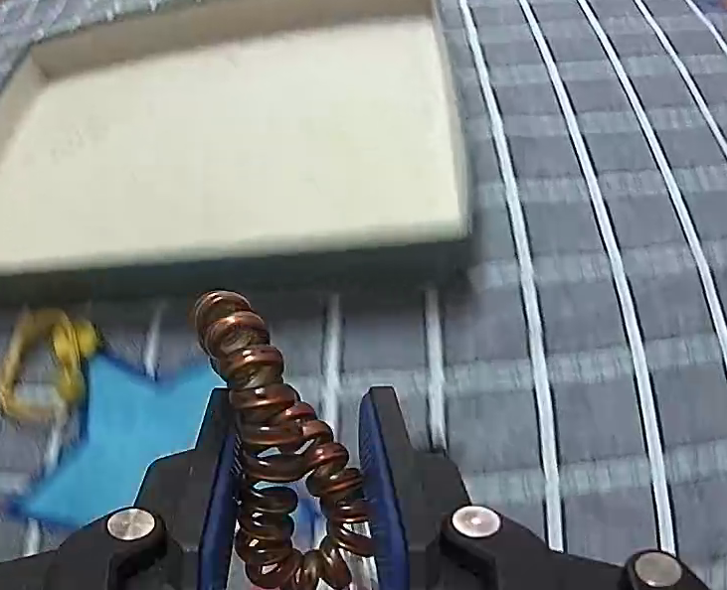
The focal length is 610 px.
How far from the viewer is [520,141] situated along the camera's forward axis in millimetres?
281

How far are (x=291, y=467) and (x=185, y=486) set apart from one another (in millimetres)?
31

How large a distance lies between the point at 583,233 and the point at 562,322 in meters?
0.04

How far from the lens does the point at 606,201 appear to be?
0.836 ft

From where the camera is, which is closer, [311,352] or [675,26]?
[311,352]

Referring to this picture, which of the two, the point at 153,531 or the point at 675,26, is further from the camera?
the point at 675,26

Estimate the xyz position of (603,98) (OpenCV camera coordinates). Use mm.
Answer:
(127, -99, 290)

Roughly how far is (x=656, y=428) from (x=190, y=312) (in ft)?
0.63

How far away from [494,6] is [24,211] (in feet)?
1.02

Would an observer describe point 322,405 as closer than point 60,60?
Yes

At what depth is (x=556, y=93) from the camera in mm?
297

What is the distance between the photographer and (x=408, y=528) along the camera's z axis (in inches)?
3.05

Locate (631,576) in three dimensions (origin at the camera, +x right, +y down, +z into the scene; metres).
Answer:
(0.034, 0.035, 0.066)

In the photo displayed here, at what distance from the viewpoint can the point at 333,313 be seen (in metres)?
0.24

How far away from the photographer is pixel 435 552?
0.244 feet

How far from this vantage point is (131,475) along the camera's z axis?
0.22m

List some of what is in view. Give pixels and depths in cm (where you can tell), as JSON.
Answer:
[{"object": "blue star", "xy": [114, 441], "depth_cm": 22.7}, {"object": "yellow cord", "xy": [45, 361]}, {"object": "brown curly hair tie", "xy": [278, 452]}]

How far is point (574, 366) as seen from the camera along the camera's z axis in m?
0.22
